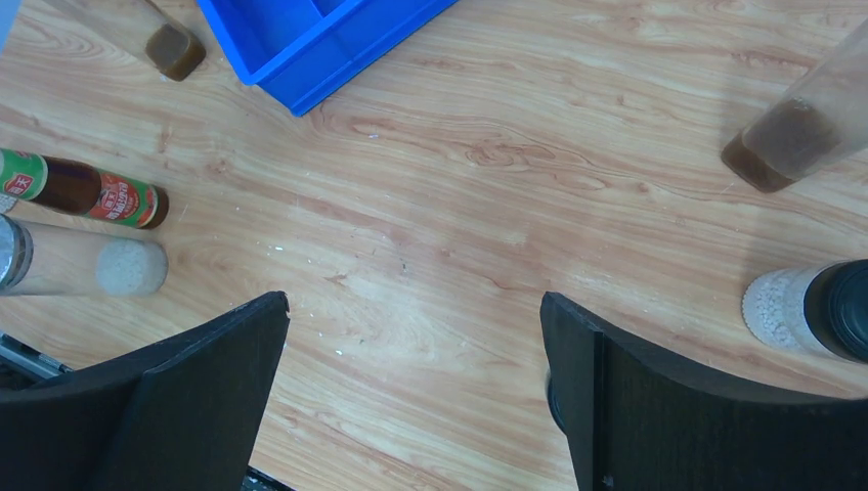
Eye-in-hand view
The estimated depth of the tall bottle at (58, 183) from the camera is 39 cm.
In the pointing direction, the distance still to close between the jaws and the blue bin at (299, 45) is 30 cm.
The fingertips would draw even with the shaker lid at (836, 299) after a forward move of 6 cm.
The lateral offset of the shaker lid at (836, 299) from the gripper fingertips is 24 cm to the right.
